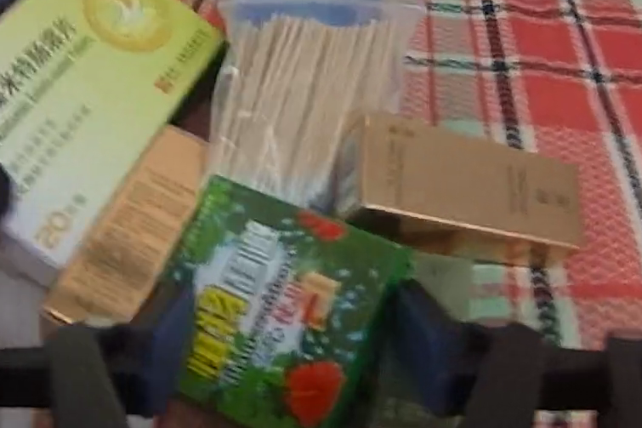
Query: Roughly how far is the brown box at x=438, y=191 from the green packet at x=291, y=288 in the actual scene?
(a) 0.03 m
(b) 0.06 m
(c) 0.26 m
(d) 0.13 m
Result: (b)
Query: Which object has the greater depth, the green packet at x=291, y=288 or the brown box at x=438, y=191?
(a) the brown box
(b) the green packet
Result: (a)
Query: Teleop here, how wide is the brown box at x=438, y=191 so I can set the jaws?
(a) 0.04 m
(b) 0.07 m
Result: (a)
